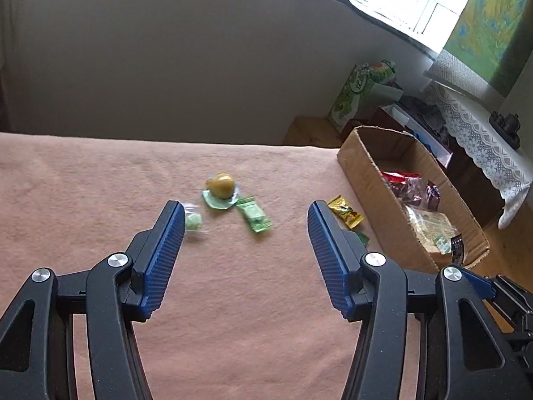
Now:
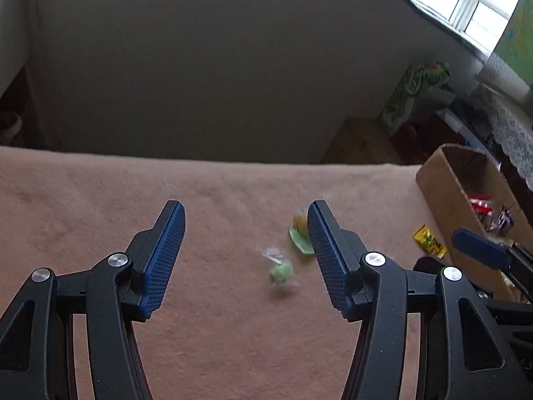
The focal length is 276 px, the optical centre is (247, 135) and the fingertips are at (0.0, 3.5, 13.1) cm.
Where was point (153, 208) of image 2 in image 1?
[96, 172]
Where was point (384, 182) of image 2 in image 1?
[301, 160]
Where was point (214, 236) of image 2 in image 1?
[140, 193]
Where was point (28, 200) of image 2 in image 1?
[5, 169]
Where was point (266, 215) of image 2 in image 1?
[184, 179]
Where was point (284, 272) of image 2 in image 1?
[193, 221]
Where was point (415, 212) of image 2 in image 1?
[333, 186]
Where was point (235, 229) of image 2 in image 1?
[158, 188]
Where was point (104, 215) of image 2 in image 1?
[61, 177]
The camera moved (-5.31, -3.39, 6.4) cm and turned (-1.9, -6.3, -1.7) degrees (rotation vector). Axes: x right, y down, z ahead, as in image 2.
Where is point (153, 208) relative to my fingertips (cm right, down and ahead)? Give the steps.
In image 1: (96, 172)
Lens distortion: large, but it has little effect on this depth
Without the rotation = (96, 172) rotated by (1.9, 6.3, 1.7) degrees = (133, 157)
Disparity in y = 157 - 208 = -51 px
Pixels from centre = 157 - 135 = 22 px
Depth = (focal length · move down - pixels from centre · move ahead) / disparity = (276 · (-3.39) - 22 · 6.4) / (-51) = (-935.64 - 140.8) / (-51) = -1076.44 / (-51) = 21.1 cm
Right of the camera ≈ -7.6 cm
Down from the camera ≈ 5.9 cm
Offset = (right, down, depth) - fingertips = (-7.6, 5.9, 21.1) - (0.0, 3.5, 13.1) = (-7.6, 2.4, 8.0) cm
If I closed now, would that point be between the fingertips? no
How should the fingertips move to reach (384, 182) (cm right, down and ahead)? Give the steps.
In image 1: (301, 160)
Lens distortion: too large to triangulate
Estimated depth ≈ 30.9 cm
Right of the camera ≈ 17.0 cm
Down from the camera ≈ 5.9 cm
Offset = (right, down, depth) - fingertips = (17.0, 5.9, 30.9) - (0.0, 3.5, 13.1) = (17.0, 2.4, 17.8) cm
If I closed now, would that point be between the fingertips? no
